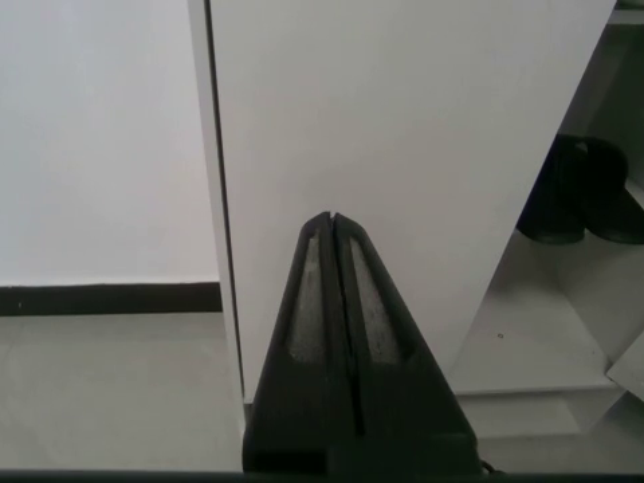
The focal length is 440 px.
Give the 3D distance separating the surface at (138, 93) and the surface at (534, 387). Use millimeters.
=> 673 mm
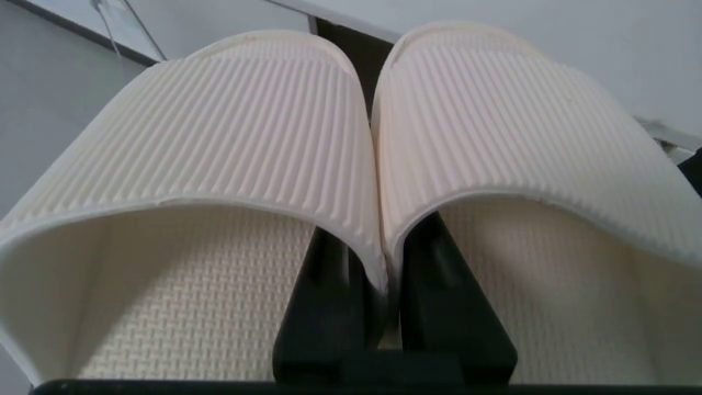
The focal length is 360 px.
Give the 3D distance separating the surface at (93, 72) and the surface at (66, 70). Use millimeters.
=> 149 mm
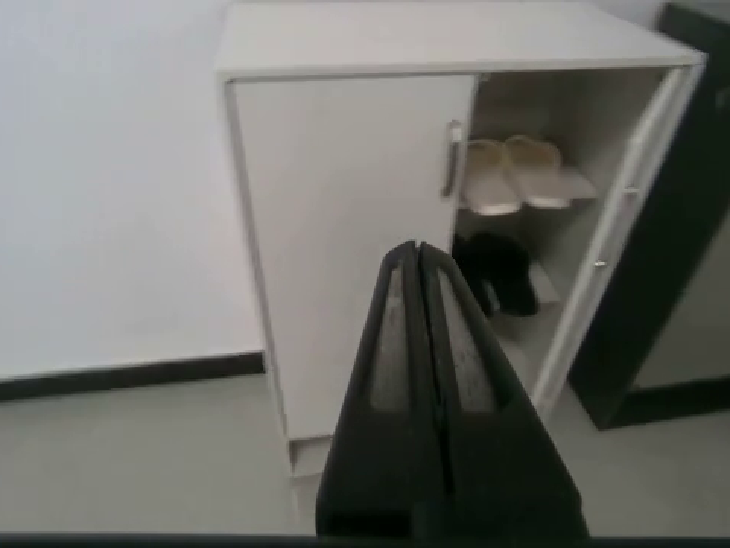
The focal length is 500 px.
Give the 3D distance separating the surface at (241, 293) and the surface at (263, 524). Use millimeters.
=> 468 mm
